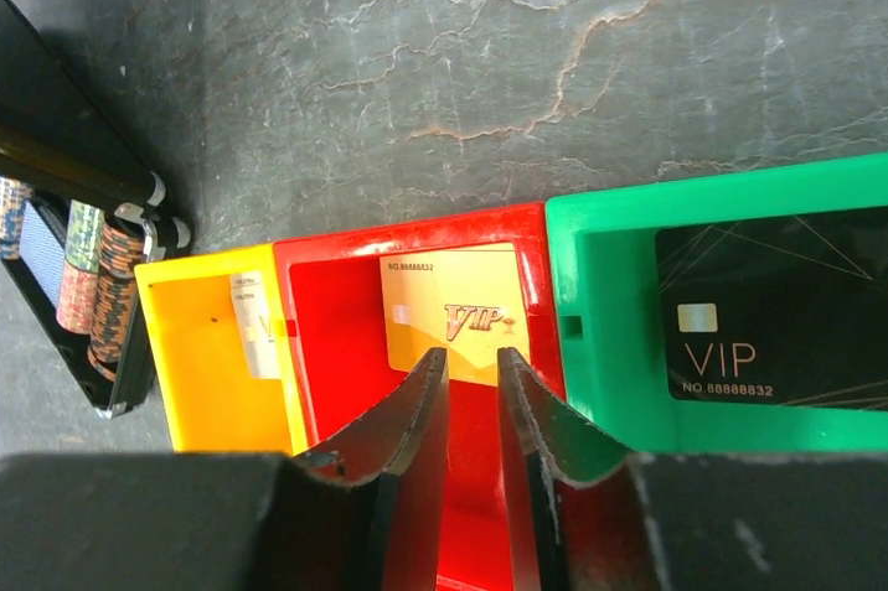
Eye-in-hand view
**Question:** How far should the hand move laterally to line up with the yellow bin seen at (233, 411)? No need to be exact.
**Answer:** Left: 14 centimetres

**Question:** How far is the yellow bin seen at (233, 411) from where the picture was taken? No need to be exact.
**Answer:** 31 centimetres

